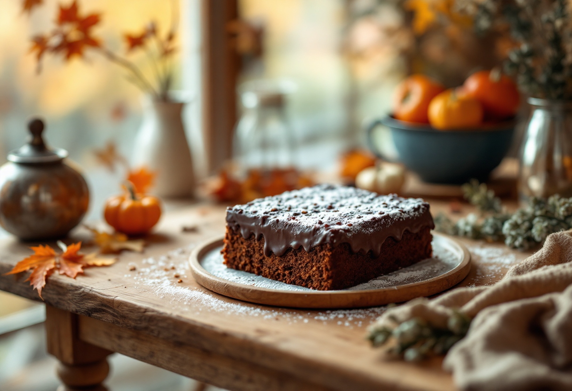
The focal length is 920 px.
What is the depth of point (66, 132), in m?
1.342
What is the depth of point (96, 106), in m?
1.381
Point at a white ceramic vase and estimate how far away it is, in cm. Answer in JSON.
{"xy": [165, 149], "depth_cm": 128.0}
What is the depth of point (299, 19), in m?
1.792
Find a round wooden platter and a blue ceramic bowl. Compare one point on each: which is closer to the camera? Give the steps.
Round wooden platter: pixel (334, 296), depth ≈ 86.4 cm
Blue ceramic bowl: pixel (447, 150), depth ≈ 124.1 cm
Comparison: 86.4 < 124.1
Closer to the camera: round wooden platter
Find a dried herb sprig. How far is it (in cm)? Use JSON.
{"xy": [420, 336], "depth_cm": 77.2}
